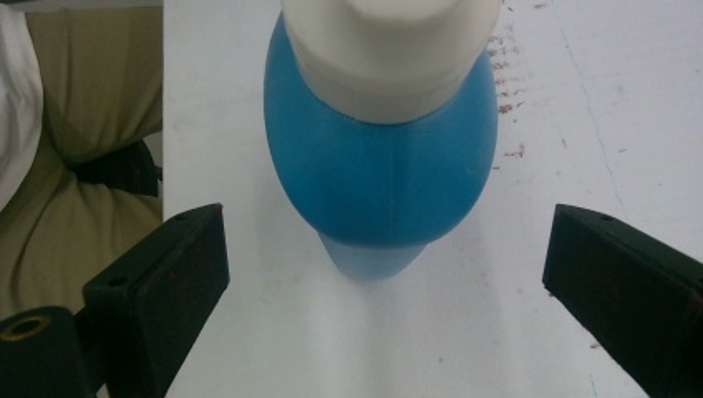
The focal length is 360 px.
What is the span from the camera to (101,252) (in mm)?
342

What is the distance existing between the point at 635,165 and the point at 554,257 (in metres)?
0.21

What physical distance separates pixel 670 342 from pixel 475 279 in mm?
164

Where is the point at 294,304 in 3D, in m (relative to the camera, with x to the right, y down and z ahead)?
(-0.035, 0.066, 0.223)

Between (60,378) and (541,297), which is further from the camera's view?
(541,297)

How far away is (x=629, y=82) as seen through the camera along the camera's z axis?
0.26 metres

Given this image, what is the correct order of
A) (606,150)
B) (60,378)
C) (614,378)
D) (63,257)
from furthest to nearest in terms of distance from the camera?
(63,257) → (606,150) → (614,378) → (60,378)

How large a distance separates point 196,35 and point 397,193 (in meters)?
0.27

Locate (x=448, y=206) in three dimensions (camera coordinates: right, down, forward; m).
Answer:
(0.019, 0.002, 0.072)

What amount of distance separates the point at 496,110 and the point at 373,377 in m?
0.18

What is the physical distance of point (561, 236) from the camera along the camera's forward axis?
9.0cm

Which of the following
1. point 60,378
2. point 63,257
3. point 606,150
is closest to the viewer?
point 60,378

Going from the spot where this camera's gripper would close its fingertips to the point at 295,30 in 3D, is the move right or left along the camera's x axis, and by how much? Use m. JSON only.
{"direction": "left", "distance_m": 0.017}

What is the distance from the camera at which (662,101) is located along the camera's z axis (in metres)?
0.25

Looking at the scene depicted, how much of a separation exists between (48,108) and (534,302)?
0.49 meters

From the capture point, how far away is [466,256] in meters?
0.23

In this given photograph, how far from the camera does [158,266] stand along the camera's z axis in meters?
0.07

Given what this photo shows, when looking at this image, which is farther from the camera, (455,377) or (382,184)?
(455,377)

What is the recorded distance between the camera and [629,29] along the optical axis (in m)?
0.27

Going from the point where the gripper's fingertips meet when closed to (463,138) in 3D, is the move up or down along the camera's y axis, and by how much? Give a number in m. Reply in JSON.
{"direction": "up", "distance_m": 0.018}

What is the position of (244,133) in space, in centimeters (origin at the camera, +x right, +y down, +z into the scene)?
(-7.4, -4.5, 25.1)

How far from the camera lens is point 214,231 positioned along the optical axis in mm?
88

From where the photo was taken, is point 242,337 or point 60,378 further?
point 242,337

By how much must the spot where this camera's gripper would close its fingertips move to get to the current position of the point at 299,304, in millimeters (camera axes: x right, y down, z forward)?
(-41, 59, 110)

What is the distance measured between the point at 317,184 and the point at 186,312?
3.8 cm

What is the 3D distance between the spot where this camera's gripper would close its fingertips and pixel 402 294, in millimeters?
124

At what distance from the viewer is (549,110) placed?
25.1cm
